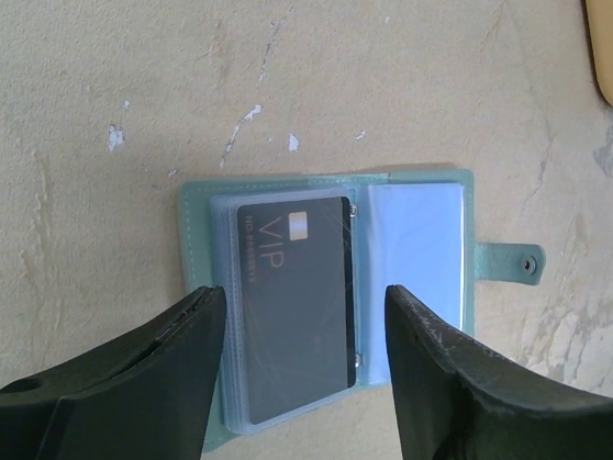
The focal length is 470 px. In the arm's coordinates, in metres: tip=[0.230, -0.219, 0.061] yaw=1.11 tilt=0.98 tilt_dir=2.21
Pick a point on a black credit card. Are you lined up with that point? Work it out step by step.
Black credit card: at (296, 262)
Going straight down, the gripper lands at: (251, 283)
Error right in the image ≈ 0.019 m
Error up in the image ≈ 0.006 m
Image right, in the arm's axes = (cos(yaw), sin(yaw)) = (cos(1.11), sin(1.11)) = (0.445, 0.896)
Image up, in the arm's axes = (-sin(yaw), cos(yaw)) = (-0.896, 0.445)
Move = error right × image right + error up × image up = 0.019 × (0.445, 0.896) + 0.006 × (-0.896, 0.445) = (0.003, 0.020) m
Goal = tip + move = (0.230, -0.219) + (0.003, 0.020) = (0.233, -0.199) m
Length of the move = √(0.003² + 0.020²) = 0.02022 m
Lined up (within 0.02 m)? 0.02022 ≥ 0.02, so no
